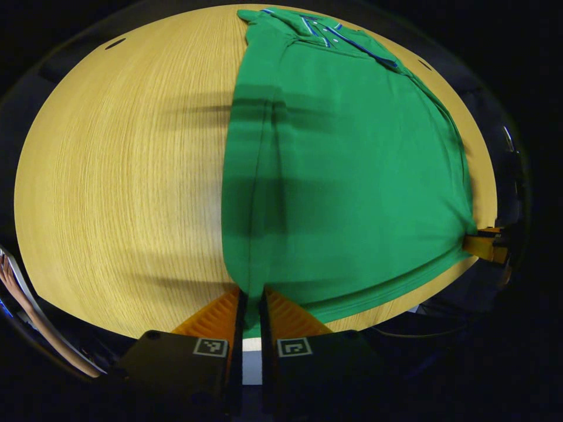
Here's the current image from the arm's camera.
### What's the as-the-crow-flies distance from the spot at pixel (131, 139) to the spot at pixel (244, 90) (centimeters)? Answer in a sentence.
A string stretched from the spot at pixel (131, 139) to the spot at pixel (244, 90) would measure 11.3 cm.

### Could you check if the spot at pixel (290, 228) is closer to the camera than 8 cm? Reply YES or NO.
NO.

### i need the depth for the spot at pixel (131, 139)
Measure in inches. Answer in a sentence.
Along the camera's viewing axis, the spot at pixel (131, 139) is 4.5 in out.

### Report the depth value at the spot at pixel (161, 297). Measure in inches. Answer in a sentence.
Seen from the camera, the spot at pixel (161, 297) lies at a depth of 5.2 in.

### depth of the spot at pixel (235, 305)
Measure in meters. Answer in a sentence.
From the viewpoint of this photo, the spot at pixel (235, 305) is 0.114 m away.

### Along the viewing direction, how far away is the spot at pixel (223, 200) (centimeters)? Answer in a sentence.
Seen from the camera, the spot at pixel (223, 200) lies at a depth of 13.9 cm.

